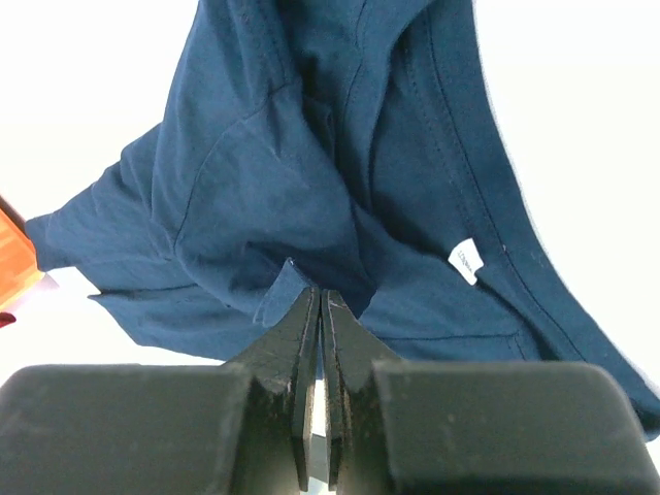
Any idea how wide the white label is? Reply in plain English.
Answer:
roughly 1.4 centimetres
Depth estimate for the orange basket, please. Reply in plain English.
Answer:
59.9 centimetres, roughly.
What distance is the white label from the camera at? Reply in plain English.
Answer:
It's about 17.1 centimetres away.
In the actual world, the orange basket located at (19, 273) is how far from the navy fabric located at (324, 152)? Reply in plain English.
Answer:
I get 63.8 centimetres.
